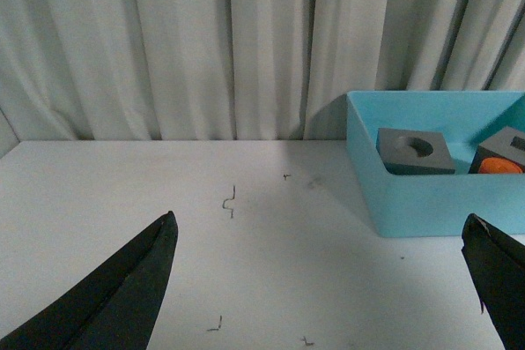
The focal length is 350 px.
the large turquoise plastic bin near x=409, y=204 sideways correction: 0.140 m right
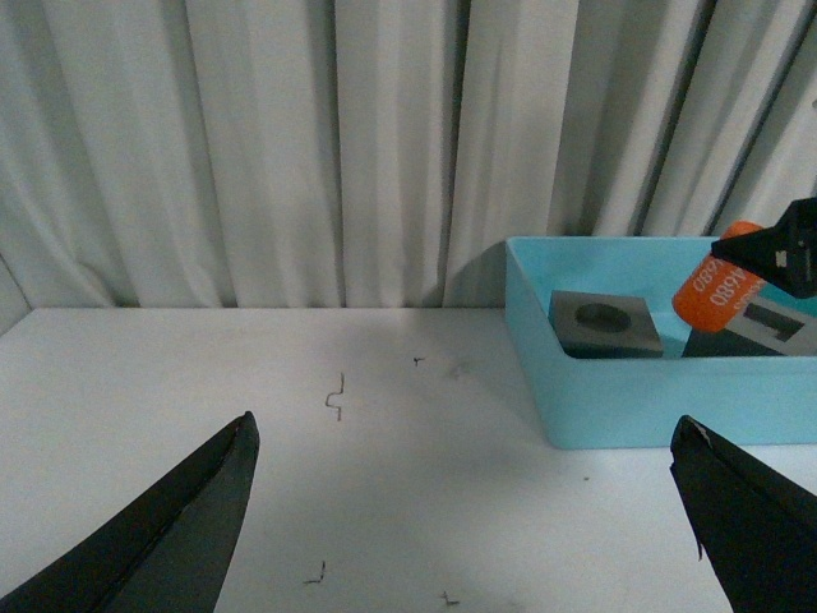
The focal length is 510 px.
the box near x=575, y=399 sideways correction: 0.123 m right
